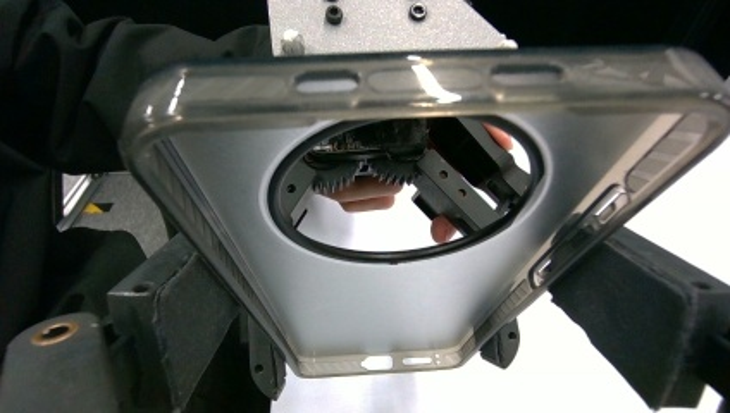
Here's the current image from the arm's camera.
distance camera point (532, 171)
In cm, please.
Approximately 6.0 cm.

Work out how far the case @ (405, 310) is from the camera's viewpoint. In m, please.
The depth is 0.103 m.

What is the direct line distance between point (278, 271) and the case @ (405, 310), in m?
Looks like 0.040 m.

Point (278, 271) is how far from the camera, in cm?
8.1 cm from the camera.

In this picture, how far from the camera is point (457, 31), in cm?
10.3 cm.

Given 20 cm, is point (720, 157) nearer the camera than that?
no

